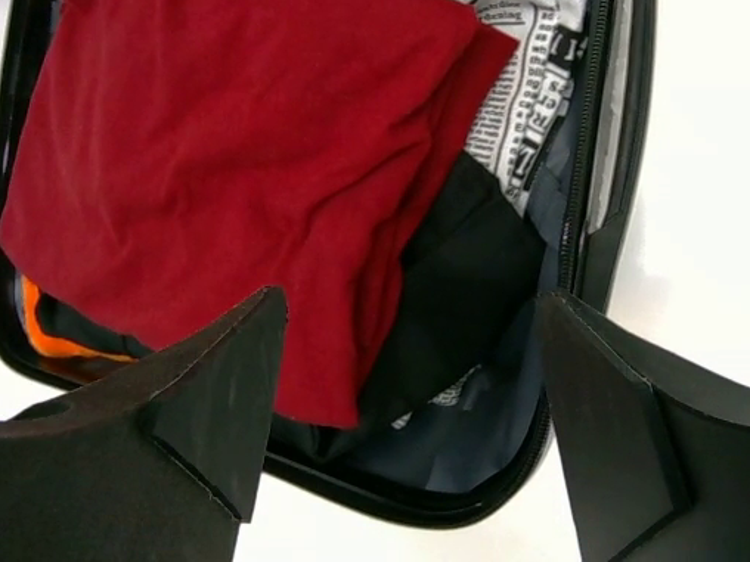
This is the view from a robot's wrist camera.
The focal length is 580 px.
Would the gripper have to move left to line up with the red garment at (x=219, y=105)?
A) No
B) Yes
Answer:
B
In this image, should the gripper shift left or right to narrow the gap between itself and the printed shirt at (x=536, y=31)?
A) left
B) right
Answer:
B
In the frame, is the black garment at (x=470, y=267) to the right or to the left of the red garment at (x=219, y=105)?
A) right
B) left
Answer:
A
